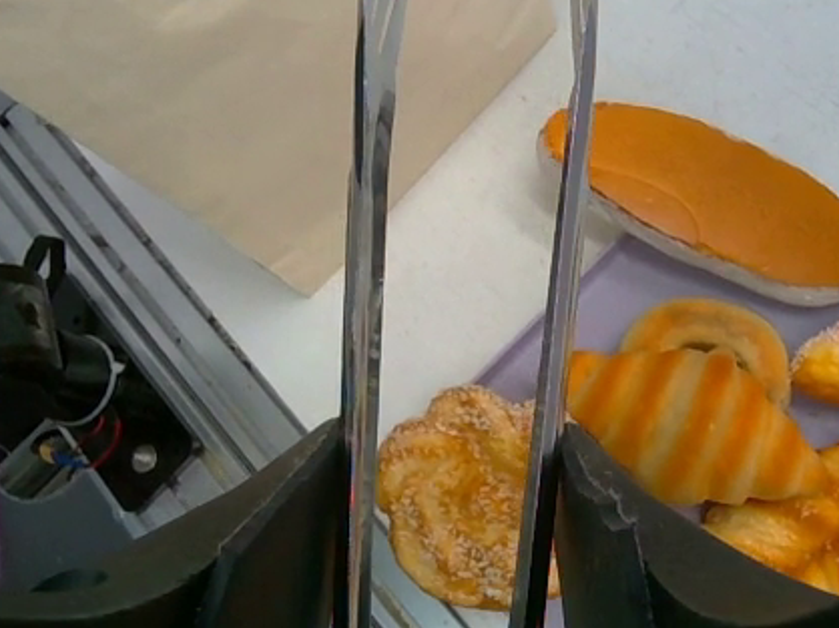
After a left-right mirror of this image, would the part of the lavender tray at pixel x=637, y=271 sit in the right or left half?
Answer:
left
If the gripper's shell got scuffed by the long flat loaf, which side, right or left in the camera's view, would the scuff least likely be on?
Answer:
left
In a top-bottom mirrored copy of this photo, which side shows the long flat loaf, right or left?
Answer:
right
